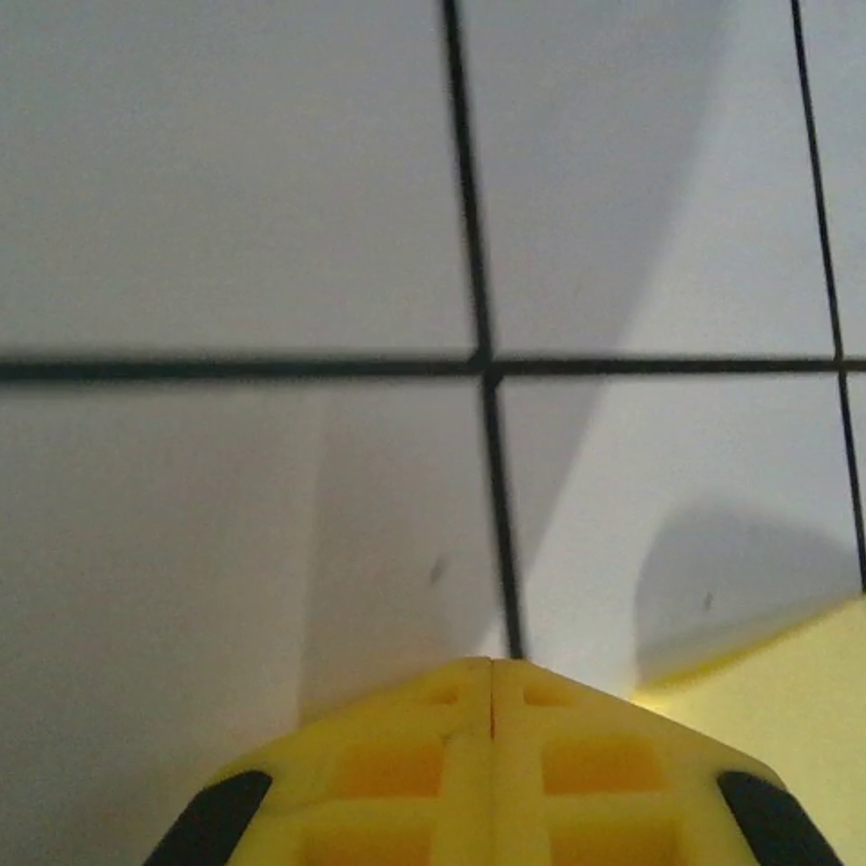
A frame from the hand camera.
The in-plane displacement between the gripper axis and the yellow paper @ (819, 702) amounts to 7.0 centimeters to the right and 4.2 centimeters down.
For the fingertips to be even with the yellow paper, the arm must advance 3.8 centimeters.
